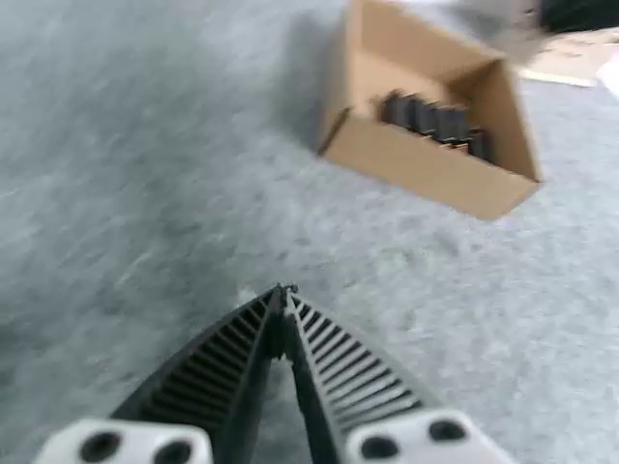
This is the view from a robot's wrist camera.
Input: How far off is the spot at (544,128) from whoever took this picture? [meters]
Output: 0.455
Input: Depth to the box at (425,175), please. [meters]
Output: 0.305
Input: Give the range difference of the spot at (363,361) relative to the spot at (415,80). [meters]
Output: -0.310
